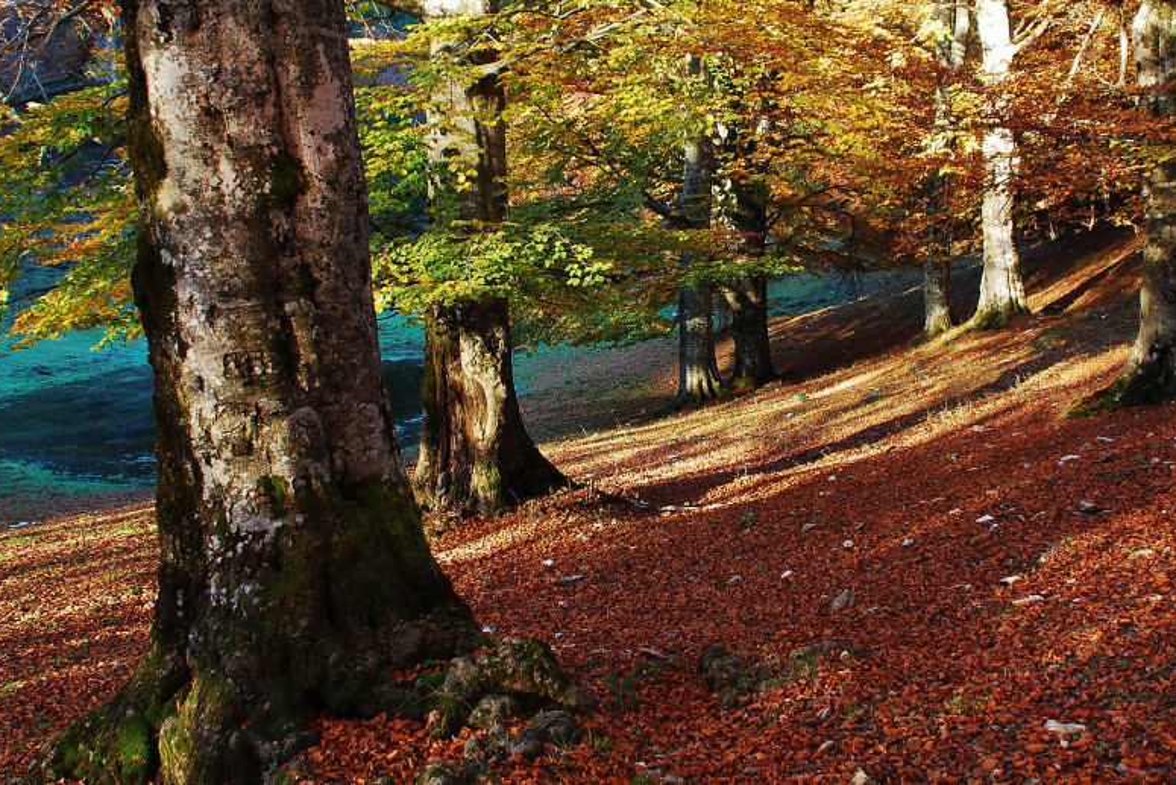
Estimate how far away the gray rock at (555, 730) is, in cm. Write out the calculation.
Edge pixels: (530, 719), (582, 735)
Real size ≈ 19.0 cm
Size in pixels = √((582 - 530)² + (735 - 719)²) = 54 px
Focal length ≈ 940 px
Distance from the camera = focal length × real size / size in pixels = 940 × 19.0 / 54 = 330.7 cm
